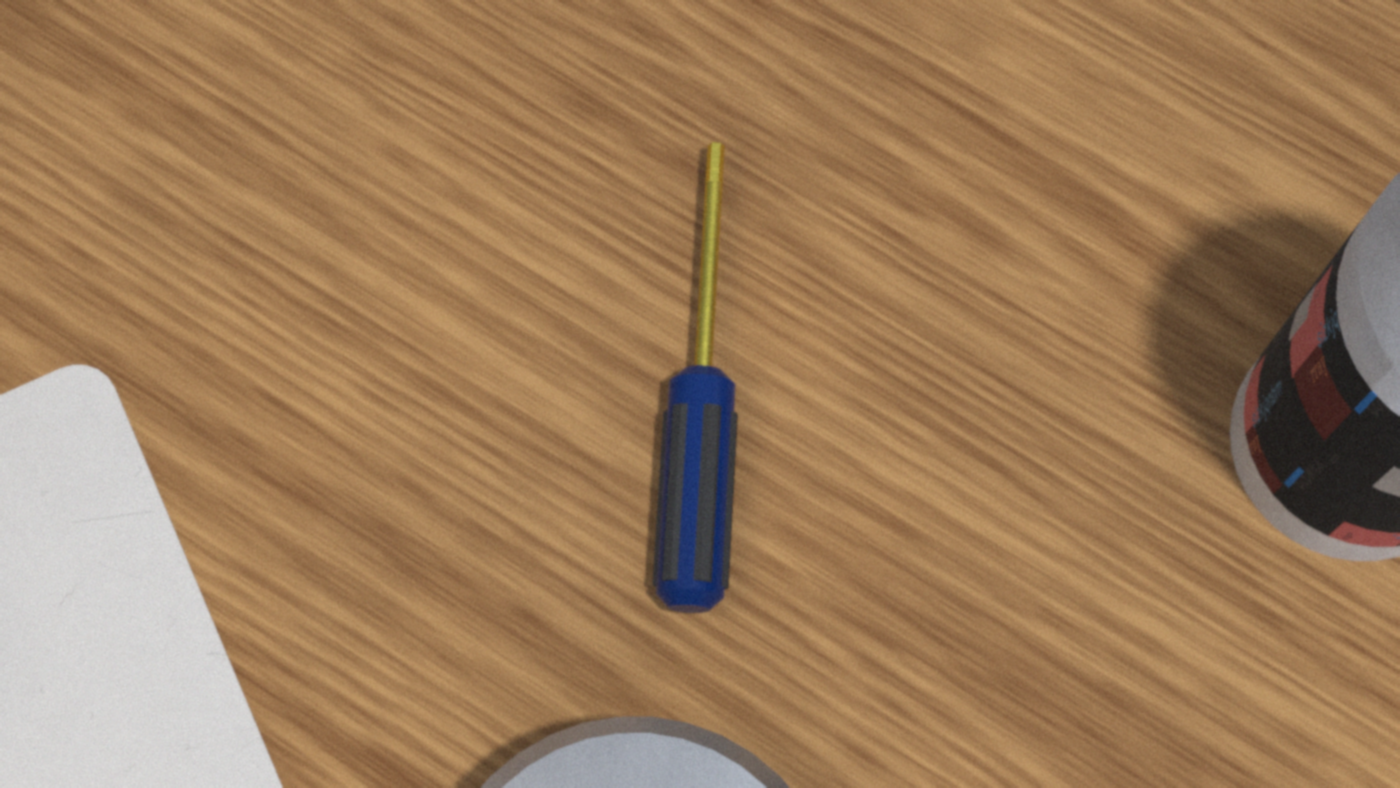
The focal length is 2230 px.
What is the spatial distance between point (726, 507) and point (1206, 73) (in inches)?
6.32

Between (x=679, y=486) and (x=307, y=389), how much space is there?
93 mm

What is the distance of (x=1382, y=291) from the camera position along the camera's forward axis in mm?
401

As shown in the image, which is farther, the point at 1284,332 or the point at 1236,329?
the point at 1236,329

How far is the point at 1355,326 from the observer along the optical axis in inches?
16.23

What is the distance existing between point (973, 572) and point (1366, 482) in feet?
0.308

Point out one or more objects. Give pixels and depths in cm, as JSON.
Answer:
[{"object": "screwdriver", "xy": [698, 448], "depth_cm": 49.9}]

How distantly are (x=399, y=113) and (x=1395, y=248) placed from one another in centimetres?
24.6

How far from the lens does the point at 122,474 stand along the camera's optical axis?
1.690 ft

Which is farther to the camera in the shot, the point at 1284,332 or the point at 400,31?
the point at 400,31

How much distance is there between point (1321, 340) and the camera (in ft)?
1.421

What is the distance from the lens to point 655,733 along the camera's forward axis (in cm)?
46.2

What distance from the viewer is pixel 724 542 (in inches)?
19.59

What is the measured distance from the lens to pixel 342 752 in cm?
49.7

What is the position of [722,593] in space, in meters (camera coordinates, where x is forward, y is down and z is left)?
(0.495, 0.044, -0.005)

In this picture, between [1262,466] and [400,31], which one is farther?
[400,31]

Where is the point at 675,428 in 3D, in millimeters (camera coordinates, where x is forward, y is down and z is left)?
(502, 8, 6)

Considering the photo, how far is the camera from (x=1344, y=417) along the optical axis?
43.5cm
